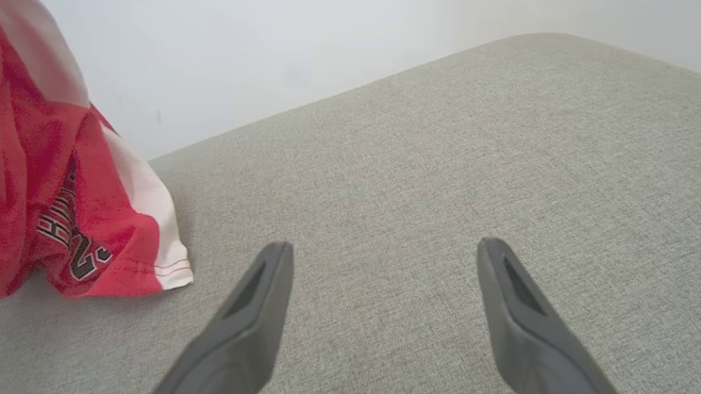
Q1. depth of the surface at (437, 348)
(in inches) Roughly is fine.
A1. 7

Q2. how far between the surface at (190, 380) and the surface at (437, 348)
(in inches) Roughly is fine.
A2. 5

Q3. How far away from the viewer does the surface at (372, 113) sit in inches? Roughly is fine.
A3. 16

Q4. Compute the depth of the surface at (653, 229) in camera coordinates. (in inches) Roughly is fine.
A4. 8

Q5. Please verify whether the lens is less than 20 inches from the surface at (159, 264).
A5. yes

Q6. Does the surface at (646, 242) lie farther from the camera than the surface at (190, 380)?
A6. yes

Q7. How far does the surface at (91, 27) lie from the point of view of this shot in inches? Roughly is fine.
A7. 24

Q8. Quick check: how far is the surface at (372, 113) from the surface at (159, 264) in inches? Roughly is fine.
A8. 9

